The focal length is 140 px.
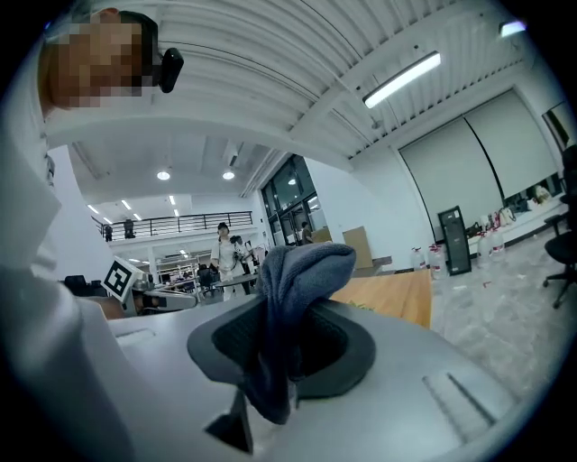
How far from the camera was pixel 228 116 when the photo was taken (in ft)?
4.17

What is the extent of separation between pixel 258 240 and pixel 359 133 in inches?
283.58

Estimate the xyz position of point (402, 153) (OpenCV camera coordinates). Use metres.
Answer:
(2.757, -1.772, 2.397)

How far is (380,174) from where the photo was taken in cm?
284.9

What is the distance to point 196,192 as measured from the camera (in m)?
6.40

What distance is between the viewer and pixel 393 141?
240.6 cm

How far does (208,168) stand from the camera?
609.3 cm

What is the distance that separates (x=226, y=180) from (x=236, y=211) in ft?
6.50

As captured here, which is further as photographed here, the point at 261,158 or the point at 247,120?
the point at 261,158

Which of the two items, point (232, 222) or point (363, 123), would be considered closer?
point (363, 123)

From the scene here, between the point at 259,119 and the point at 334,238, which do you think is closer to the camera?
the point at 259,119

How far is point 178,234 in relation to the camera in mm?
5880

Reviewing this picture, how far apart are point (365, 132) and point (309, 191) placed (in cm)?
301.4

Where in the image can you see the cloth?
(290,298)

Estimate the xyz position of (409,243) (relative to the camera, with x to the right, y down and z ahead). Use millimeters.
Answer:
(2781, 330, 2434)

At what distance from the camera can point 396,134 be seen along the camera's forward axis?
7.440ft

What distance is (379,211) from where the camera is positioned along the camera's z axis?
299.9cm

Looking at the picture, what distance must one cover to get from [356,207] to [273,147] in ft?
8.98
